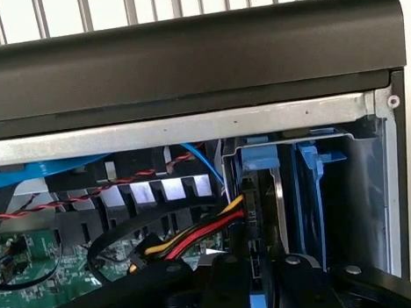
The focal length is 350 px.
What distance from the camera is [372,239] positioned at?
176 mm

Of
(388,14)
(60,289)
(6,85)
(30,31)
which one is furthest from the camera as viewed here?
(60,289)

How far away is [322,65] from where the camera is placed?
0.415 ft

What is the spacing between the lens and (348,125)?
0.15 meters

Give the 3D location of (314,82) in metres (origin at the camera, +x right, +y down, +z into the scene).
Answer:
(0.042, -0.027, 0.130)

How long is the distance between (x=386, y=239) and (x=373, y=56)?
0.08 metres

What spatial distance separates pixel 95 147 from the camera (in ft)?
0.48

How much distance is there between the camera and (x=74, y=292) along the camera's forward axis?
1.140ft

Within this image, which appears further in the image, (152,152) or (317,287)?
(152,152)

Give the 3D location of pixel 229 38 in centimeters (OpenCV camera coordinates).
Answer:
(0.9, -4.3, 12.8)

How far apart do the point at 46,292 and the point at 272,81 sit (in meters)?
0.33

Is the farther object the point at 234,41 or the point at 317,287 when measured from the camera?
the point at 234,41

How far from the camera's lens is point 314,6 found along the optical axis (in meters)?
0.13

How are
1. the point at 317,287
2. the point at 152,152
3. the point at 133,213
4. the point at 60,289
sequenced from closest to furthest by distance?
the point at 317,287 → the point at 152,152 → the point at 133,213 → the point at 60,289

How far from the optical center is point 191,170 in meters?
0.22

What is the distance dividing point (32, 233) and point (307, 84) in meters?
0.30

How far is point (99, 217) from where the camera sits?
23.8cm

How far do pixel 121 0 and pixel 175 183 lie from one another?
178mm

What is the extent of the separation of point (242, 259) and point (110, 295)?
41 millimetres

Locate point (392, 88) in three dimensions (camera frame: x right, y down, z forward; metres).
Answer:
(0.072, -0.025, 0.128)

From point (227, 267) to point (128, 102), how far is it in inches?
2.90

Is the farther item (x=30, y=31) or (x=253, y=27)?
(x=30, y=31)

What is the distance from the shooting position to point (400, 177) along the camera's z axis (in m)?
0.14
